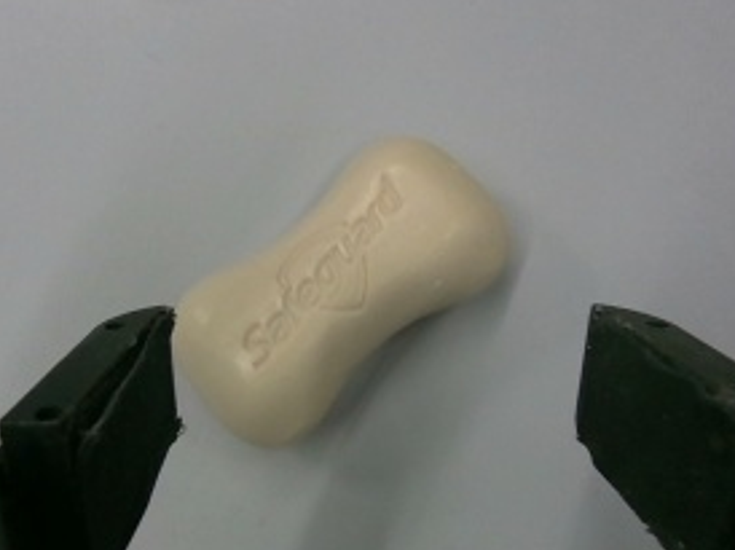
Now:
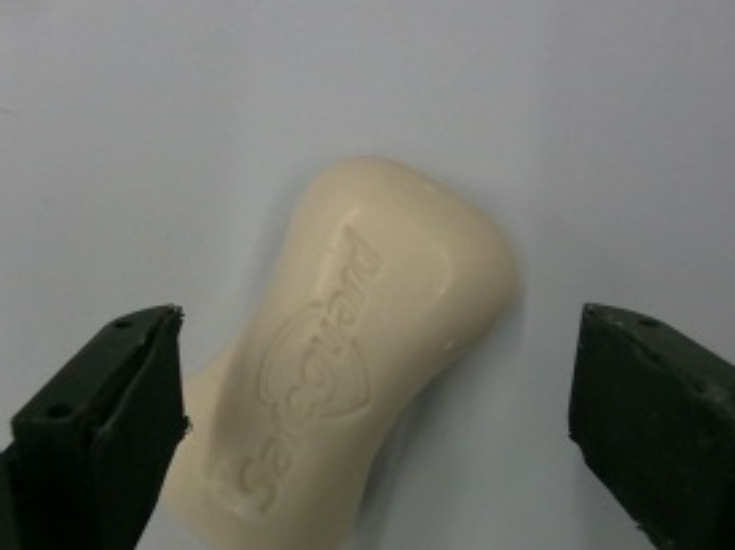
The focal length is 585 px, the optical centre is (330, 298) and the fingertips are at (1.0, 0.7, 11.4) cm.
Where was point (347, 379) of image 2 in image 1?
[350, 283]
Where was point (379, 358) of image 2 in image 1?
[380, 275]
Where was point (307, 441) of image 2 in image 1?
[305, 322]
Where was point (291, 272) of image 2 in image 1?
[334, 199]
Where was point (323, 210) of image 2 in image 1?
[370, 162]
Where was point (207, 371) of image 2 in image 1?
[249, 259]
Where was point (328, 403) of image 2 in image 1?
[330, 298]
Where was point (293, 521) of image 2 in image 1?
[276, 387]
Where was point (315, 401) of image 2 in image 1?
[320, 293]
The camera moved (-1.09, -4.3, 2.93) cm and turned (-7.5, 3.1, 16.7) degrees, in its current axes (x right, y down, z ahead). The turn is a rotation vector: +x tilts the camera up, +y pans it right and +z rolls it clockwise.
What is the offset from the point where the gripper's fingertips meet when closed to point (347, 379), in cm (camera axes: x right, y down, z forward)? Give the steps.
Match in image 1: (350, 283)
Lens distortion: small
With the camera's turn undone = (350, 283) rotated by (7.5, -3.1, -16.7) degrees = (302, 206)
Disparity in y = 206 - 379 = -173 px
Pixels from centre = 206 - 298 = -92 px
Depth = (focal length × move down - pixels from centre × move ahead) / disparity = (585 × (-4.3) - (-92) × 2.93) / (-173) = (-2515.5 - (-269.56)) / (-173) = -2245.94 / (-173) = 13.0 cm
Right of the camera = (x - centre x) × depth / focal length = (347 - 330) × 13.0 / 585 = 0.4 cm
Down from the camera = (y - centre y) × depth / focal length = (379 - 298) × 13.0 / 585 = 1.8 cm
From the fingertips = (right, down, depth) - fingertips = (0.4, 1.8, 13.0) - (1.0, 0.7, 11.4) = (-0.6, 1.1, 1.6) cm
Would the fingertips close on that exact spot? maybe
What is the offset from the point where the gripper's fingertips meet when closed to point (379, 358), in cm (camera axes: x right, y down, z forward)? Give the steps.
Match in image 1: (380, 275)
Lens distortion: small
With the camera's turn undone = (380, 275) rotated by (7.5, -3.1, -16.7) degrees = (329, 190)
Disparity in y = 190 - 358 = -168 px
Pixels from centre = 190 - 298 = -108 px
Depth = (focal length × move down - pixels from centre × move ahead) / disparity = (585 × (-4.3) - (-108) × 2.93) / (-168) = (-2515.5 - (-316.44)) / (-168) = -2199.06 / (-168) = 13.1 cm
Right of the camera = (x - centre x) × depth / focal length = (379 - 330) × 13.1 / 585 = 1.1 cm
Down from the camera = (y - centre y) × depth / focal length = (358 - 298) × 13.1 / 585 = 1.3 cm
From the fingertips = (right, down, depth) - fingertips = (1.1, 1.3, 13.1) - (1.0, 0.7, 11.4) = (0.1, 0.6, 1.7) cm
Would the fingertips close on that exact spot? maybe
